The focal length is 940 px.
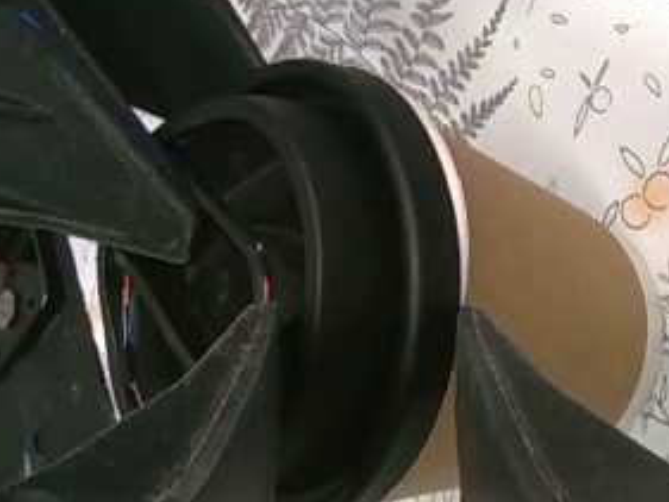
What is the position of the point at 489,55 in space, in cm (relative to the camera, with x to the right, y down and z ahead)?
(4.6, -5.8, 27.2)

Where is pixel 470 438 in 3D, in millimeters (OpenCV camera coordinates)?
(16, 22, 112)

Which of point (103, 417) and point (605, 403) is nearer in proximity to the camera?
point (605, 403)

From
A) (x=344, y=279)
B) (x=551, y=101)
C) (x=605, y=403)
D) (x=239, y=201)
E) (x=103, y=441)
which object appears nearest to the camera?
(x=103, y=441)

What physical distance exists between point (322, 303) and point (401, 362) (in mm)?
16

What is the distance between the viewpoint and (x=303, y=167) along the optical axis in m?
0.148

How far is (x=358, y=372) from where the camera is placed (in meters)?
0.145

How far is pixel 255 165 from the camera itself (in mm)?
165

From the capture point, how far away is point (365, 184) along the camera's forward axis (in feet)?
0.492

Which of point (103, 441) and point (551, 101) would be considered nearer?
point (103, 441)

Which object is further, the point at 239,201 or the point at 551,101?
the point at 551,101

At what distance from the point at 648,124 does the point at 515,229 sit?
79 millimetres

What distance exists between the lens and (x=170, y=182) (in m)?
0.166

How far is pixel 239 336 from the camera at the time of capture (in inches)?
5.12

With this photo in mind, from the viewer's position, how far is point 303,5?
0.344m

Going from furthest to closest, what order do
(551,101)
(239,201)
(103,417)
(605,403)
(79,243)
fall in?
(79,243), (103,417), (551,101), (605,403), (239,201)

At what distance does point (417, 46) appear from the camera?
294mm

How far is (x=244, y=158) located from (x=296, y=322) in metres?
0.036

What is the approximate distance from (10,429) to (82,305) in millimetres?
82

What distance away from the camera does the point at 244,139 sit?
0.168 meters

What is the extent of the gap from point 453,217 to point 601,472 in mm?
71

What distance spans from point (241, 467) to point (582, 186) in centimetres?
17.2

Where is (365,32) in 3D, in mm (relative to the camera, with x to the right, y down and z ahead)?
(11, -74, 314)
